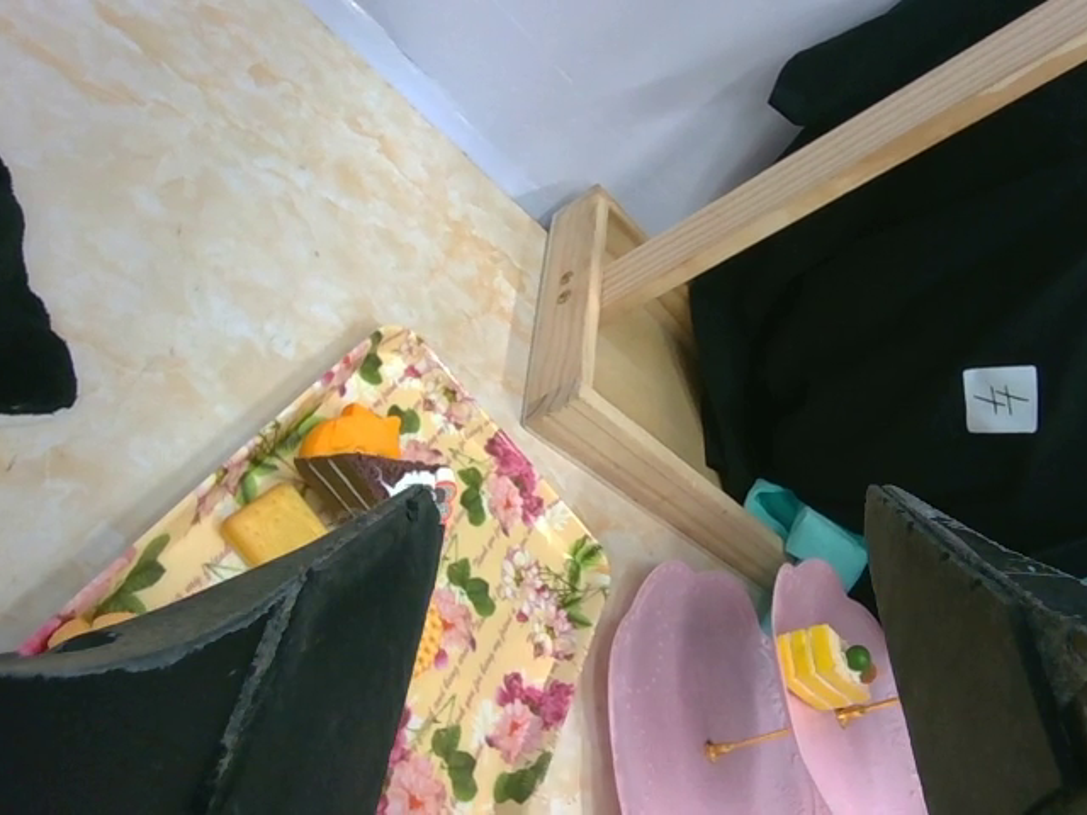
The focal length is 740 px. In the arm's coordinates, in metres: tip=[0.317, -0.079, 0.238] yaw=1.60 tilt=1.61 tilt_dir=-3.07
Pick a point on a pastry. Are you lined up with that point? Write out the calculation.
Pastry: pixel (275, 525)
Where the gripper would land if it went straight down: (141, 742)
Error right in the image ≈ 0.009 m
Error up in the image ≈ 0.088 m
Image right, in the arm's axes = (cos(yaw), sin(yaw)) = (cos(1.60), sin(1.60)) = (-0.029, 1.000)
Image up, in the arm's axes = (-sin(yaw), cos(yaw)) = (-1.000, -0.029)
Move = error right × image right + error up × image up = 0.009 × (-0.029, 1.000) + 0.088 × (-1.000, -0.029) = (-0.088, 0.006) m
New position = tip + move = (0.317, -0.079) + (-0.088, 0.006) = (0.229, -0.073) m
Distance to move = √((-0.088)² + 0.006²) = 0.088 m
Lined up (within 0.02 m)? 0.088 ≥ 0.02, so no
